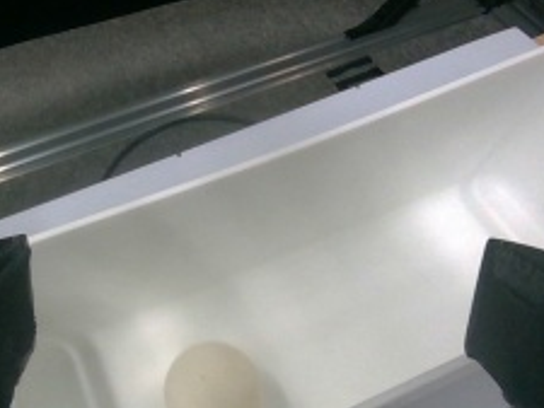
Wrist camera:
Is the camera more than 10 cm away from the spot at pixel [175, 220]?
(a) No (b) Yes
(b)
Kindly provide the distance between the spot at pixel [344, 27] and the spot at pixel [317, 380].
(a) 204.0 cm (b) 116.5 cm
(b)
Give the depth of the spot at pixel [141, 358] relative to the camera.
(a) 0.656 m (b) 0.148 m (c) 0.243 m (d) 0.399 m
(c)
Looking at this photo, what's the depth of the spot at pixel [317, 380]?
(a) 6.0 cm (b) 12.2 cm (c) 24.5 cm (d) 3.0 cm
(c)
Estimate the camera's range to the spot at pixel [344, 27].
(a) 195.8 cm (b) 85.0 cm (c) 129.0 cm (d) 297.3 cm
(c)
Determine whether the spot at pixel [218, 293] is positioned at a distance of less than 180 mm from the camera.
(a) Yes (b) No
(b)
